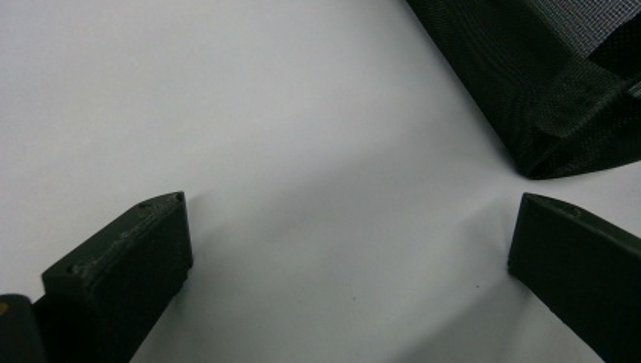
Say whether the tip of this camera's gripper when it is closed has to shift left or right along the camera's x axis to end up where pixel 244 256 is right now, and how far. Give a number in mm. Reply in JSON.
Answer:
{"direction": "left", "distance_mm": 34}

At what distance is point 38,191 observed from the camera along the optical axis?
0.115 m

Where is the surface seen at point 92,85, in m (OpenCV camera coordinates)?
(-0.096, -0.041, 0.137)

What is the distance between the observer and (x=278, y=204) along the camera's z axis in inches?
4.34

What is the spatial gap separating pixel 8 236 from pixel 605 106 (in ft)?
0.588

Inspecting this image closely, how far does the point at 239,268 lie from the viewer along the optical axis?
101mm

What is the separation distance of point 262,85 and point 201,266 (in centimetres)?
7.4

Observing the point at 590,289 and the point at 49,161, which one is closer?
the point at 590,289

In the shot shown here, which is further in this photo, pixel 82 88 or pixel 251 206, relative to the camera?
pixel 82 88

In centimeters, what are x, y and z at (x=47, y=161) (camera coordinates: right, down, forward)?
(-10.1, -0.8, 12.1)

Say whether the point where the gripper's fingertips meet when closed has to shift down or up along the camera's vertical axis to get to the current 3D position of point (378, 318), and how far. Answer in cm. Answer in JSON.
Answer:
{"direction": "down", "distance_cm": 3.2}

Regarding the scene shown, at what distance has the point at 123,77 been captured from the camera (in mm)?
138

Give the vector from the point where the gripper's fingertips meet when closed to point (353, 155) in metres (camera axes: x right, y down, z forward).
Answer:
(0.002, -0.017, 0.005)

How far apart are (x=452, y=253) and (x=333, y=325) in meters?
0.043

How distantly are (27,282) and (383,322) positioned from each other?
109 millimetres

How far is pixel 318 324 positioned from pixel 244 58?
0.110 m

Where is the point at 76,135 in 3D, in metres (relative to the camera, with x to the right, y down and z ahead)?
(-0.094, -0.018, 0.125)

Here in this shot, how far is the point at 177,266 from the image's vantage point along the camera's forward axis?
0.081 m

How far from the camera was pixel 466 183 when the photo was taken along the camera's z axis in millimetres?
112

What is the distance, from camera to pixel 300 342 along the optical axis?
0.301ft

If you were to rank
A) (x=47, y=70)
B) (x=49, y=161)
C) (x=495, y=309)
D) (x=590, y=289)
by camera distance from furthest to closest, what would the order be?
(x=47, y=70)
(x=49, y=161)
(x=495, y=309)
(x=590, y=289)

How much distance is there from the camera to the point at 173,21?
0.154m

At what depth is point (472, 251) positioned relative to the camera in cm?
10.1

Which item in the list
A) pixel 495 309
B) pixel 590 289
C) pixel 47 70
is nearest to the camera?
pixel 590 289

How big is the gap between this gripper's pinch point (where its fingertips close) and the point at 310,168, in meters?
0.018

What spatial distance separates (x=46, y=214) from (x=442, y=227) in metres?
0.133
